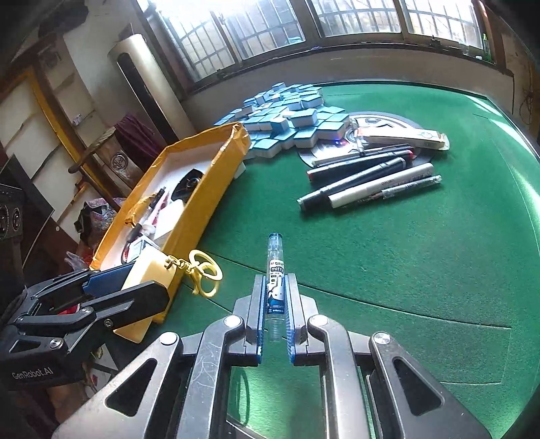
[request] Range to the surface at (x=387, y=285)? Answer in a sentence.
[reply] The surface at (x=387, y=285) sits about 14.6 centimetres away.
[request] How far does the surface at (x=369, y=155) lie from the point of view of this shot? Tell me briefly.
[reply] Roughly 22.9 centimetres.
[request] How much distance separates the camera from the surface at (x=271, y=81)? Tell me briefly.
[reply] 122.6 centimetres.
